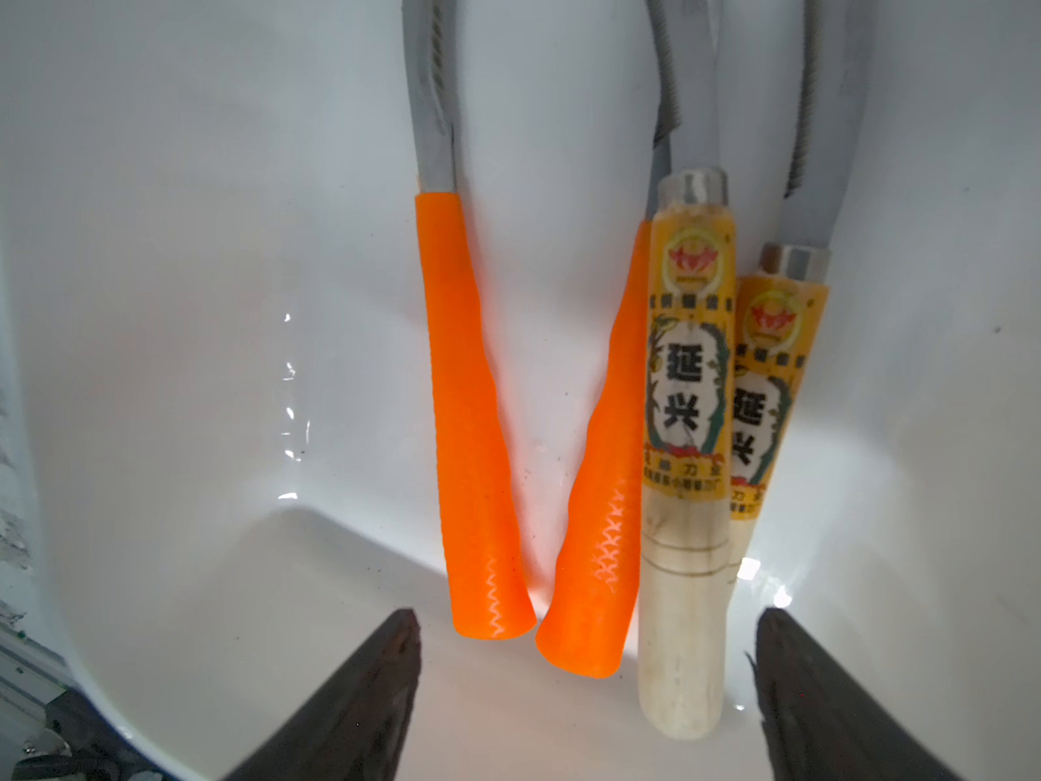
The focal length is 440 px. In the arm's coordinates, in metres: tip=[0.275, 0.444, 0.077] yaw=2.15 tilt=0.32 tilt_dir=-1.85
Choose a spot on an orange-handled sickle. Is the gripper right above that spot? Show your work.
Orange-handled sickle: pixel (492, 611)
Spot straight below the gripper: (608, 530)
Error right in the picture: about -0.038 m
Error up in the picture: about -0.031 m
Picture right, in the arm's axes = (cos(yaw), sin(yaw)) = (cos(2.15), sin(2.15)) = (-0.547, 0.837)
Picture up, in the arm's axes = (-sin(yaw), cos(yaw)) = (-0.837, -0.547)
Move = error right * picture right + error up * picture up = -0.038 * (-0.547, 0.837) + (-0.031) * (-0.837, -0.547) = (0.047, -0.015) m
Target = tip + move = (0.275, 0.444) + (0.047, -0.015) = (0.322, 0.429) m
Length of the move = sqrt(0.047^2 + (-0.015)^2) = 0.049 m
Lined up (within 0.02 m)? 0.049 >= 0.02, so no
